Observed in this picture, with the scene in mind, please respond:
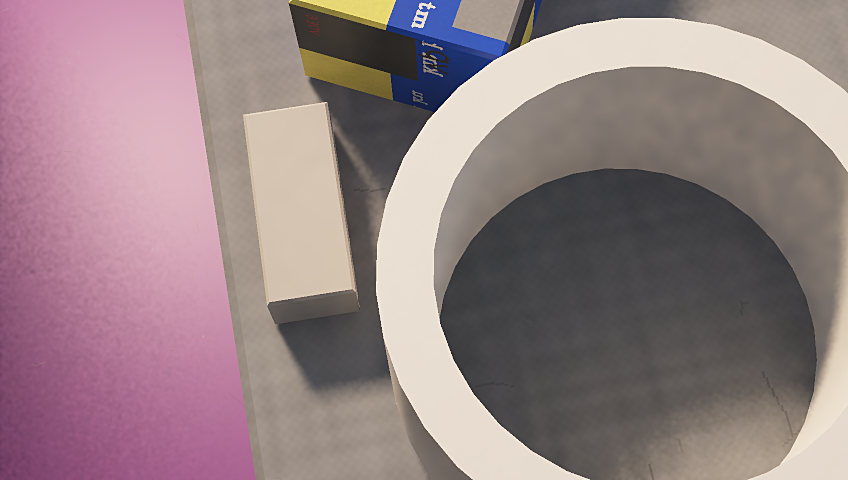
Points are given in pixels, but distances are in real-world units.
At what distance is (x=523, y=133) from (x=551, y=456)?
0.06m

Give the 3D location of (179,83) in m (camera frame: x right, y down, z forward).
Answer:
(-0.216, -0.138, 1.253)

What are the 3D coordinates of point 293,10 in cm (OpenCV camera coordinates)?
(-2.6, -4.5, 27.8)

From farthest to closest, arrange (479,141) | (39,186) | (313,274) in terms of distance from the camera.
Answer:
1. (39,186)
2. (313,274)
3. (479,141)

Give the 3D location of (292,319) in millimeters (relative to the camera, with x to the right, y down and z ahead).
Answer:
(-27, 16, 286)

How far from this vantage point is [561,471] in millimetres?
229

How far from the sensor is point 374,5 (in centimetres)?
27.4

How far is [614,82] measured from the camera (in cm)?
25.8

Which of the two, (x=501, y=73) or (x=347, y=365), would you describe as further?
(x=347, y=365)

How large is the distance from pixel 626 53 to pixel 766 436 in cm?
8.2

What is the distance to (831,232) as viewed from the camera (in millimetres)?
262

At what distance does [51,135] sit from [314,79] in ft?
3.23

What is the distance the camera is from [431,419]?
0.761 feet

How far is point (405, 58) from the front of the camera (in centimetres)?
28.2

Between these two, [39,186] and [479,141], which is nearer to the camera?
[479,141]

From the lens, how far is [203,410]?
1.16m

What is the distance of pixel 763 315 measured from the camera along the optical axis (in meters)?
0.29

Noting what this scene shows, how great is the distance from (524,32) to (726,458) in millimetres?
95

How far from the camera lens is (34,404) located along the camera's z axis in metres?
1.16

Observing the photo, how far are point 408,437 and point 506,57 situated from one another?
0.08m

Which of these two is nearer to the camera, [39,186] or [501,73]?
[501,73]

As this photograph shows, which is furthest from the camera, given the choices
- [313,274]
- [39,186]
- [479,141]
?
[39,186]

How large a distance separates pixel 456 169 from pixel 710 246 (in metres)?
0.07
